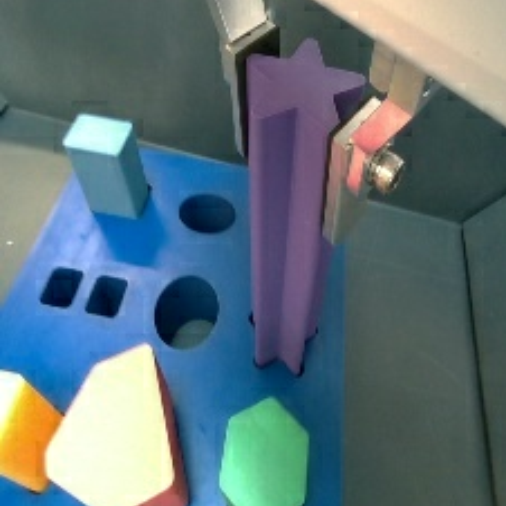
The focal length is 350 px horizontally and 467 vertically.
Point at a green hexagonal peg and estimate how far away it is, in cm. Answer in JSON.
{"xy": [267, 462], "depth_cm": 15.1}
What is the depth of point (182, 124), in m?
0.38
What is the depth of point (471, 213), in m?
0.35
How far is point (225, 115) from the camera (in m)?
0.36
